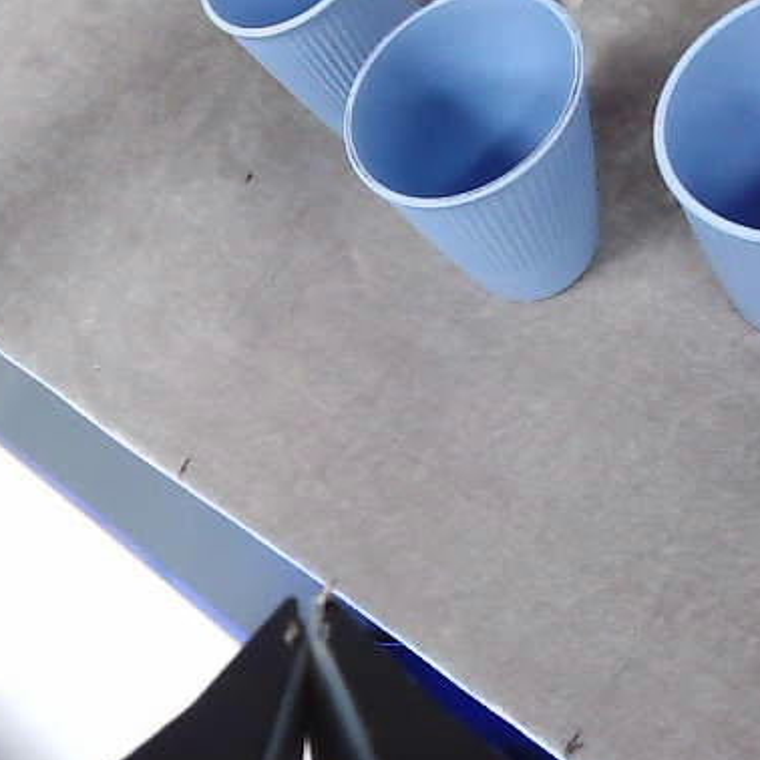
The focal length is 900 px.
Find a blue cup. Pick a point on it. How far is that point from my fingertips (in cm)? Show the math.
Where the fingertips would meet: pixel (308, 620), depth ≈ 13.4 cm
Blue cup: pixel (469, 135), depth ≈ 37.5 cm
Forward = object depth - fingertip depth = 37.5 - 13.4 = 24.1 cm
Right of the fingertips ≈ 6.6 cm
Down from the fingertips ≈ -15.4 cm
Distance = sqrt(forward^2 + right^2 + down^2) = sqrt(24.1^2 + 6.6^2 + (-15.4)^2) = 29.4 cm
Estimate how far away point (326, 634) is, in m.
0.116
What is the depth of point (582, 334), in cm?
37.7
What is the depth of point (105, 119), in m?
0.549
